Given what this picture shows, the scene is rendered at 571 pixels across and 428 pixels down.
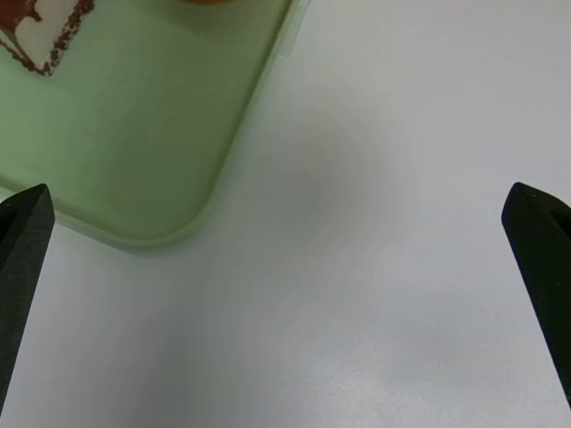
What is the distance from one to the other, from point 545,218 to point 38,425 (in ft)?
0.764

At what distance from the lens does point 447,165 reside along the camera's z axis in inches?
10.82

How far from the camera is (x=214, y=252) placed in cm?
26.4

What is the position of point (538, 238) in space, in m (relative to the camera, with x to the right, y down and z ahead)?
(0.042, 0.004, 0.103)

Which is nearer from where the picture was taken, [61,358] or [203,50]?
[61,358]

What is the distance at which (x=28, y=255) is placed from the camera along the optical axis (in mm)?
104

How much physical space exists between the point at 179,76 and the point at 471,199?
0.144 m

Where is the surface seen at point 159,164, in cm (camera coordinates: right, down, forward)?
(-5.8, -2.3, 26.7)

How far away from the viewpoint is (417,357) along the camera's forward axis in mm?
262

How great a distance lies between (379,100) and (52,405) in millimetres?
203

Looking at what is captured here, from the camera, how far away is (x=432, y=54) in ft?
0.923

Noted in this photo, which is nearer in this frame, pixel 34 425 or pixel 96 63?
pixel 34 425

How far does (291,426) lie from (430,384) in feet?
0.207

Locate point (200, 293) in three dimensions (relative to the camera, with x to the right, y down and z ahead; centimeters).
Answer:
(-3.9, 3.6, 26.1)

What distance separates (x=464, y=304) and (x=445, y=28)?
0.127 meters

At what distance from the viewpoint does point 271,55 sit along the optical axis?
0.273 metres

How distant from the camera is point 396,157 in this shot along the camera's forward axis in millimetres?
274

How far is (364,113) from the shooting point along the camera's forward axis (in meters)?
0.276

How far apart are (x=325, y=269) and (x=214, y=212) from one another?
5.6 centimetres

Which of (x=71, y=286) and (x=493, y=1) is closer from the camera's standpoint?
(x=71, y=286)

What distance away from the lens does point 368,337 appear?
0.263m
